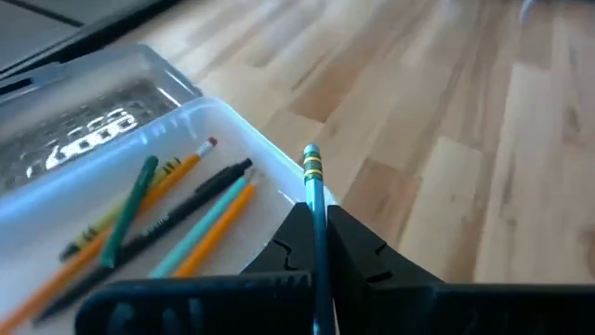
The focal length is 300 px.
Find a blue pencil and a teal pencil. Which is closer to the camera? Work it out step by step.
Blue pencil: at (164, 270), depth ~ 17.4 cm
Teal pencil: at (147, 170), depth ~ 21.0 cm
Compare the depths: 17.4 < 21.0
Answer: blue pencil
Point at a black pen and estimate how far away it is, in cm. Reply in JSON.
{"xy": [214, 186], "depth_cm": 20.6}
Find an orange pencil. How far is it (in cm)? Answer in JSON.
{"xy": [40, 298], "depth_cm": 16.5}
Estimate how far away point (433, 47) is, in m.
0.32
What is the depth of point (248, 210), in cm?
20.0
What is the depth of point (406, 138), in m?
0.24
